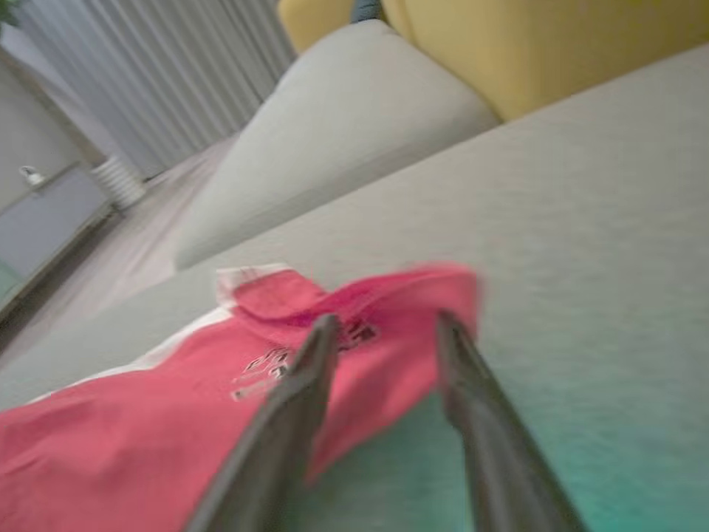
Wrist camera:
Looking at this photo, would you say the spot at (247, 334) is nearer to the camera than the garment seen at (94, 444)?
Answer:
No.
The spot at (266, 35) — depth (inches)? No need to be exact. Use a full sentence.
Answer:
In camera coordinates, the spot at (266, 35) has a depth of 128 inches.
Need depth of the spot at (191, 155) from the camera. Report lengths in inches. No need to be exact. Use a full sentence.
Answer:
The camera sees the spot at (191, 155) at a depth of 149 inches.
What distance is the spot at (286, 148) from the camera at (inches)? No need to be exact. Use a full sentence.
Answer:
The camera's distance to the spot at (286, 148) comes out to 24 inches.
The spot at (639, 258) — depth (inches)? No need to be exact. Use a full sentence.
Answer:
The distance between the lens and the spot at (639, 258) is 5 inches.
